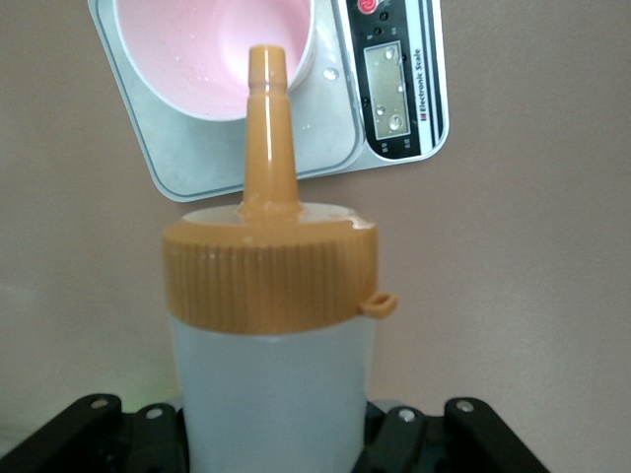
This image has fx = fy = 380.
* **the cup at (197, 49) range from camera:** 20.2 centimeters
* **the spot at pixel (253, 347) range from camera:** 7.3 centimeters
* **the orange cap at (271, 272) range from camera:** 7.0 centimeters
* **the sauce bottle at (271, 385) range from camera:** 7.6 centimeters
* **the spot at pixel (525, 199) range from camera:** 26.4 centimeters
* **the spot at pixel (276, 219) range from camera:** 10.6 centimeters
